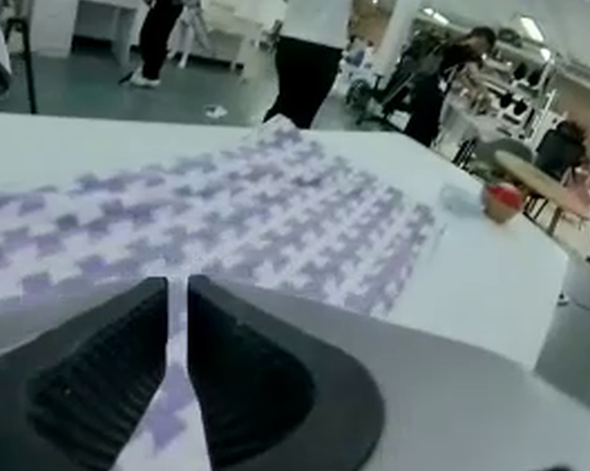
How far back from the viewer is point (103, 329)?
3.07 inches

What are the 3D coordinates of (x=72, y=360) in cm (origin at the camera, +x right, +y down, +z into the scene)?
(-4.7, 3.2, 6.7)

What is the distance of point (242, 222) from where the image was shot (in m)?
0.45

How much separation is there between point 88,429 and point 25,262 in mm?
265

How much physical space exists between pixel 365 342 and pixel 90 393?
0.223 ft

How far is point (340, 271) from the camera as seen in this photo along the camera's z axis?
0.46 metres

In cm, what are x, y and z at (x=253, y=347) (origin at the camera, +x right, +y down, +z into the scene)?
(-1.0, 2.9, 9.1)

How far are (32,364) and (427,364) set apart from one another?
86mm

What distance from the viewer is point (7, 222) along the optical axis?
0.880 feet

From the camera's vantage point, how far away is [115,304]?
8.9cm

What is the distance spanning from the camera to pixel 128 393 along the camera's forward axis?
9.4cm

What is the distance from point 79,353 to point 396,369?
7.1 centimetres

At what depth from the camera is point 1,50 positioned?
142 millimetres

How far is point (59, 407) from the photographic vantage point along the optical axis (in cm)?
6.5

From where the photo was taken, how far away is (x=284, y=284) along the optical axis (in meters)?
0.40

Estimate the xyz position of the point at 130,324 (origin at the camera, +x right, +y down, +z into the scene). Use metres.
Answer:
(-0.043, 0.027, 0.088)
